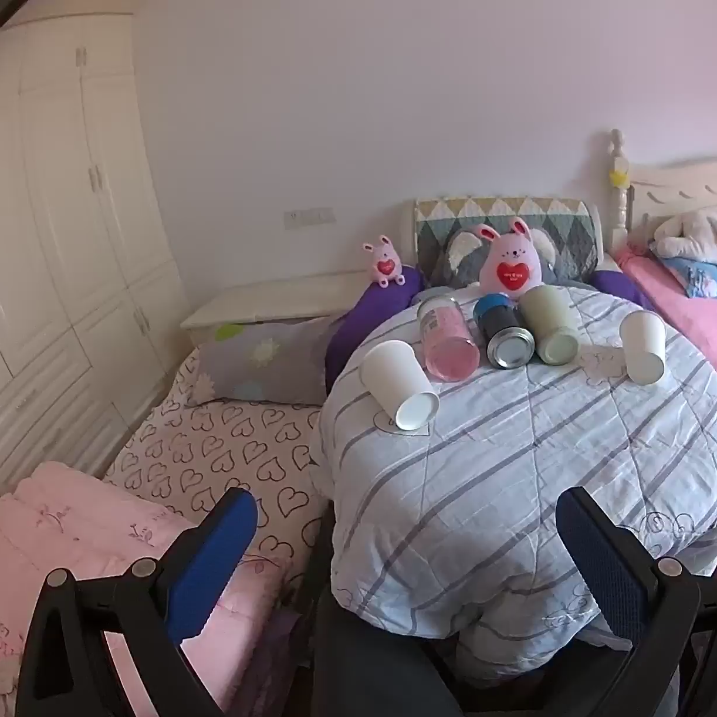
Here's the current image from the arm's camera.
If you pull the dark metal-bottomed cup seen at [502, 337] toward the centre of the photo, on which side of it are you, left or right?
a: right b: left
b: left
Starting from the middle of the photo, should the arm slide right or left to avoid the dark metal-bottomed cup seen at [502, 337]?
a: right b: left
b: left
For someone opposite the camera, to bring the white paper cup seen at [399, 384] closer to the pale green cup seen at [550, 329], should I say move it to your right or left?
a: left b: right
a: left
